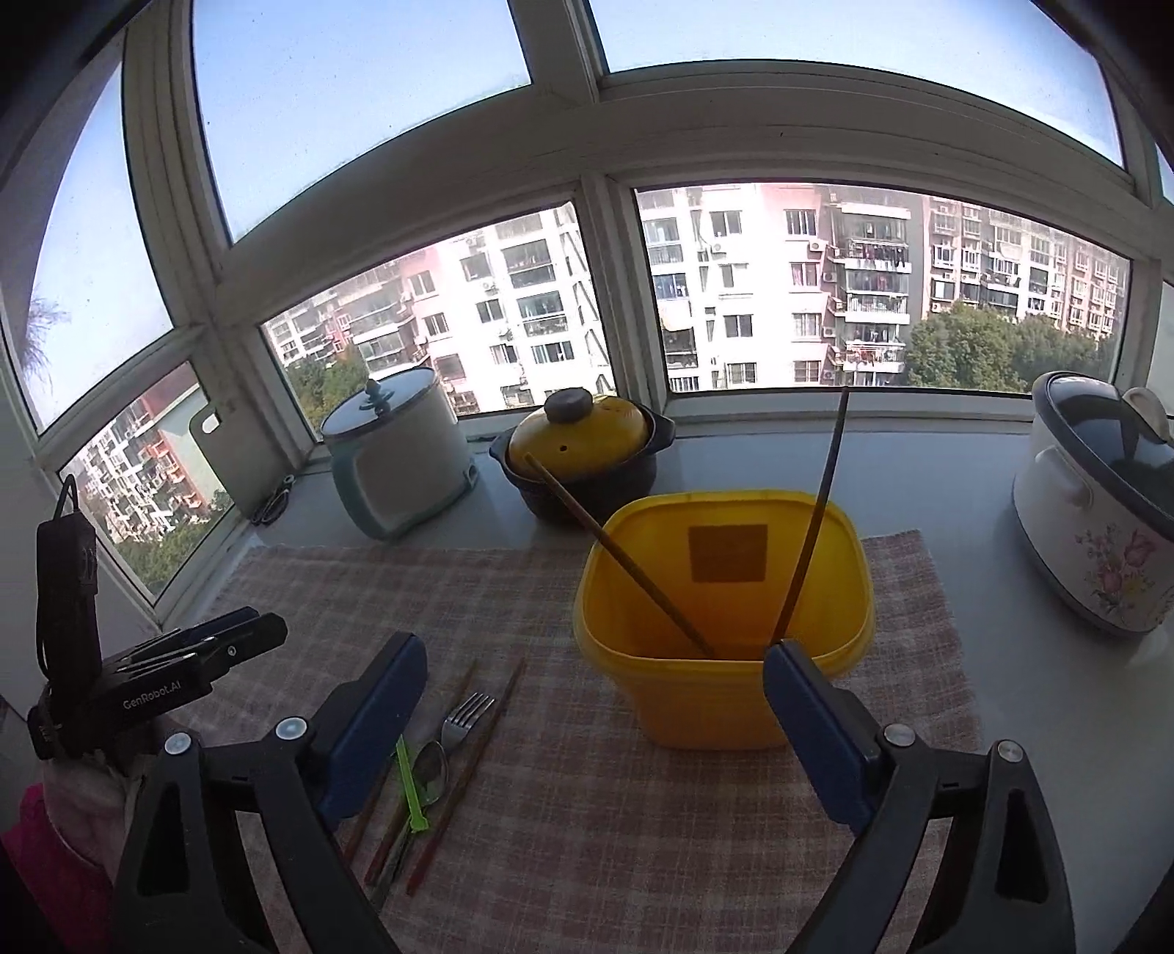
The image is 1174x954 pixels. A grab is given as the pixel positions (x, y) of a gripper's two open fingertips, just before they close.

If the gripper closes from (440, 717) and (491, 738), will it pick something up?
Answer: Yes

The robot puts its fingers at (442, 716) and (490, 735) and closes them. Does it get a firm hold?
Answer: Yes

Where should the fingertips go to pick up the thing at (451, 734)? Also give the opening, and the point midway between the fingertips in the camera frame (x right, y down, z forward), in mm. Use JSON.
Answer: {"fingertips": [[440, 721], [484, 743]], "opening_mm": 46, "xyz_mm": [-102, 173, 315]}

